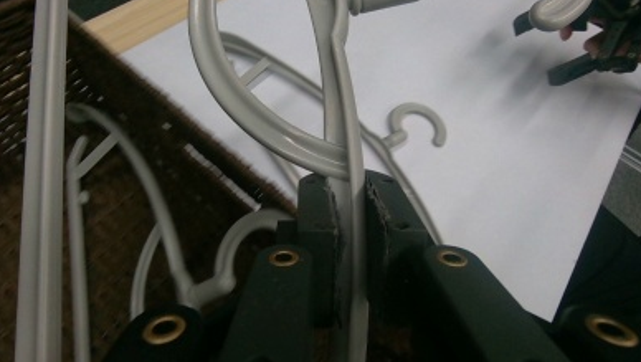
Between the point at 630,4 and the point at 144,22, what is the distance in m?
0.553

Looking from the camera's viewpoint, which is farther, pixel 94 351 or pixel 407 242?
pixel 94 351

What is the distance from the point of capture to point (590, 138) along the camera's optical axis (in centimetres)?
43.3

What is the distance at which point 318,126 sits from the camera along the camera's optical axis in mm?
385

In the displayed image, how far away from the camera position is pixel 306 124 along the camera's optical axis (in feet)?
1.259

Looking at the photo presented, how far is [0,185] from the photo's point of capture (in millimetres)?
298

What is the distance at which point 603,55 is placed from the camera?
1.199 feet

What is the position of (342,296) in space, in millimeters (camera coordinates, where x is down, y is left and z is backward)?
(29, -6, -90)

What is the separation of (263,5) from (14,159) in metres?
0.333

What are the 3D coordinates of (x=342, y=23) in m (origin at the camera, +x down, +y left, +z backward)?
(-0.042, -0.006, -0.096)

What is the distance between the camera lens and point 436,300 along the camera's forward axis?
6.1cm

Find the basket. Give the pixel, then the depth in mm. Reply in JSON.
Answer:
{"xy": [14, 146], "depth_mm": 310}

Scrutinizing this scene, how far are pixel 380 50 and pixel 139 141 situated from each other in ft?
1.008

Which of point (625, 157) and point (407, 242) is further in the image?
point (625, 157)

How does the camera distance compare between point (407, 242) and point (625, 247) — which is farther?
point (625, 247)

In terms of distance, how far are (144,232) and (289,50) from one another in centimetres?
27.1

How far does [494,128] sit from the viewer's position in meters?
0.421

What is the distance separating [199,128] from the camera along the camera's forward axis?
0.724 feet
